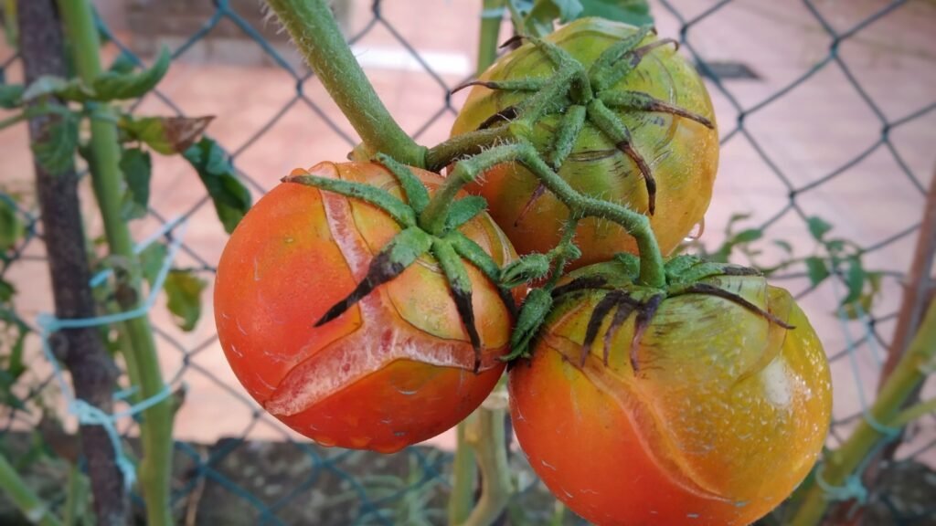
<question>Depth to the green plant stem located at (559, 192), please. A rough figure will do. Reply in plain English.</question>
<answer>Close to 0.26 meters.</answer>
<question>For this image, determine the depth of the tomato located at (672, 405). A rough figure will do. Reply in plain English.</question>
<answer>0.26 meters or so.</answer>
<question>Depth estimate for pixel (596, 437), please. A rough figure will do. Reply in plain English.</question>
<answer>About 0.26 meters.</answer>
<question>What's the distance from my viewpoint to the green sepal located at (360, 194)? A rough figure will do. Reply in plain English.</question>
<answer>About 0.26 meters from the camera.</answer>
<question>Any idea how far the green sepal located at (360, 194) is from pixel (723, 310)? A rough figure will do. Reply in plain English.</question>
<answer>~0.08 meters</answer>
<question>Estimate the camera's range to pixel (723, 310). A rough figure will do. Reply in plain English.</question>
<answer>Looks like 0.27 meters.</answer>
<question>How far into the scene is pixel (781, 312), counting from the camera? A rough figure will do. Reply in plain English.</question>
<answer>I'd estimate 0.27 meters.</answer>
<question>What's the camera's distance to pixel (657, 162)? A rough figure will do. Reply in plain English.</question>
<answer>Roughly 0.29 meters.</answer>
